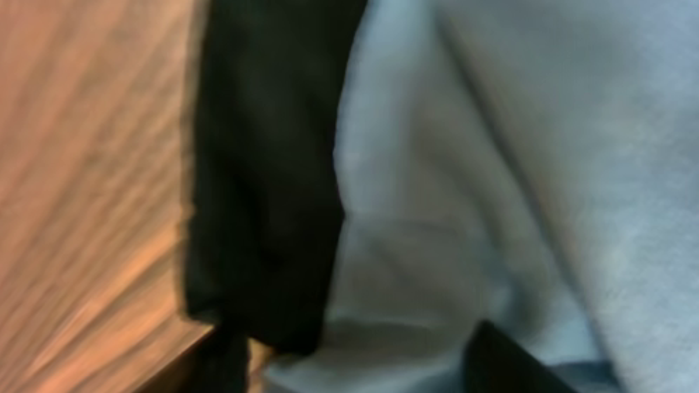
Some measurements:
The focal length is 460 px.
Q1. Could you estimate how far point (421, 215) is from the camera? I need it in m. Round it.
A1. 0.09 m.

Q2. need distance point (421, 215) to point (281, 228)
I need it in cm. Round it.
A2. It's about 3 cm.

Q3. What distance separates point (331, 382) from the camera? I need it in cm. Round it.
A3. Maybe 11 cm.

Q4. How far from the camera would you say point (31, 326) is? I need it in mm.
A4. It's about 122 mm away.

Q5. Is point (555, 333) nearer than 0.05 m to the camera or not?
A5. No.

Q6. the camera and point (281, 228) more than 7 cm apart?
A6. Yes.

